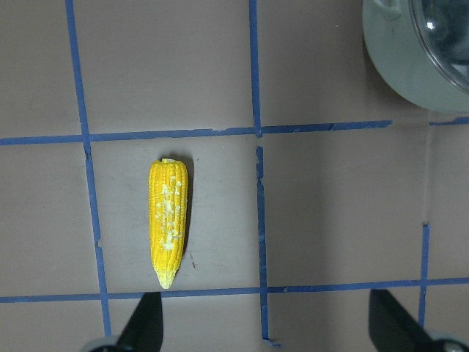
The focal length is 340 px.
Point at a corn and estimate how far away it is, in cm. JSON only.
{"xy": [168, 172], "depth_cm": 43.9}
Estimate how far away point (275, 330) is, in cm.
52.5
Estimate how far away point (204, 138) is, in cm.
47.4
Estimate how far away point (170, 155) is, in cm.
47.8
